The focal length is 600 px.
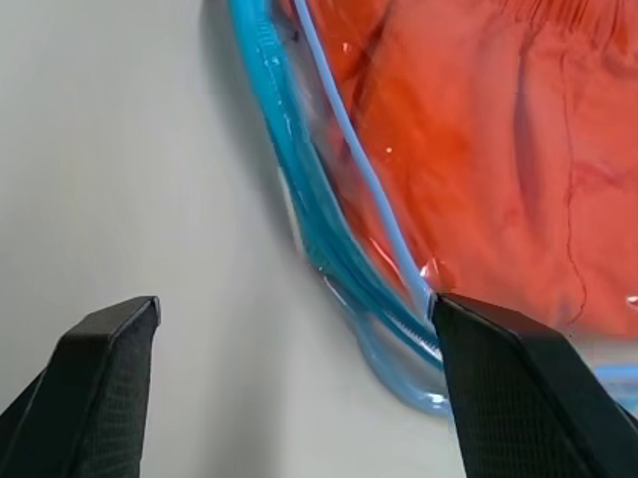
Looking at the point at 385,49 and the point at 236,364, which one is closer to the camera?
the point at 236,364

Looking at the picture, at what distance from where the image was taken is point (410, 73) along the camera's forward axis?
0.20 meters

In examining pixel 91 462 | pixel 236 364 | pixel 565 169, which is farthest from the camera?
pixel 565 169

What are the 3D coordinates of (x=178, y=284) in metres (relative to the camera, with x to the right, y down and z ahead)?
(-0.040, 0.013, 0.166)

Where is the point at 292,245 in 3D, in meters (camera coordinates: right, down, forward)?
(-0.008, 0.002, 0.184)

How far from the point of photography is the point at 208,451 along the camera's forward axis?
14.4 centimetres

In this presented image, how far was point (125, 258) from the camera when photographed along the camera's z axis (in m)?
0.17

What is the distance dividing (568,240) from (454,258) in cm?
3.8

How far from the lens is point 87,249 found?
162 millimetres

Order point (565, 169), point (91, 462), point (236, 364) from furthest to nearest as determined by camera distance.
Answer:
point (565, 169) → point (236, 364) → point (91, 462)

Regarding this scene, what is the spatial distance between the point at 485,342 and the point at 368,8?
6.37 inches

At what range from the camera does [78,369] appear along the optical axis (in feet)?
0.22

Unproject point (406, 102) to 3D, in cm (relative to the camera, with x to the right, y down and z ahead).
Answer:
(2.7, -4.2, 19.3)

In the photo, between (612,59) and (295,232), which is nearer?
(295,232)

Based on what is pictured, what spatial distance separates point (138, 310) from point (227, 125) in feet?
0.41

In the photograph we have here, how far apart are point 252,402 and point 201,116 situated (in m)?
0.10

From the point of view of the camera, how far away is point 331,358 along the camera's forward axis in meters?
0.17

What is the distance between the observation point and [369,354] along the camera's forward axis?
172 millimetres

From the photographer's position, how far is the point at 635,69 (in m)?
0.24

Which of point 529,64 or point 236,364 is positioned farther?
point 529,64

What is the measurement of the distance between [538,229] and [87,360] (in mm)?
152

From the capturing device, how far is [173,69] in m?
0.21

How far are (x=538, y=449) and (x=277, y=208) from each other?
0.429ft
